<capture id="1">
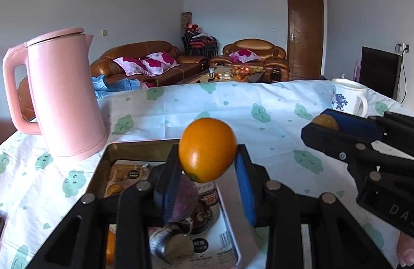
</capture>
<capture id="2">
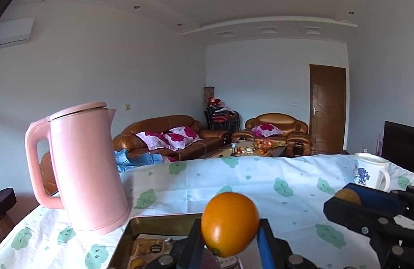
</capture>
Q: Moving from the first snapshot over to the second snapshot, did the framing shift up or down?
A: Up
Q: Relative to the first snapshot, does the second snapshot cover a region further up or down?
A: Up
